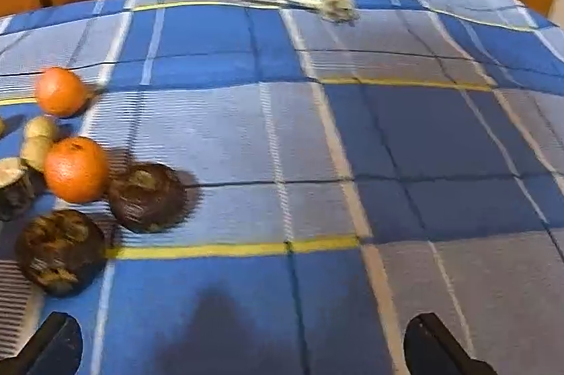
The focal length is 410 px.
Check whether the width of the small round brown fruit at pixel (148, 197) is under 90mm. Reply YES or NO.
YES.
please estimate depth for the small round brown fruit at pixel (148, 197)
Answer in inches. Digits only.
8
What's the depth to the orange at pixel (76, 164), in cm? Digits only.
22
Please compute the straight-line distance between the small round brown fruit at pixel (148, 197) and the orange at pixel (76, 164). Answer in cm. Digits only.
5
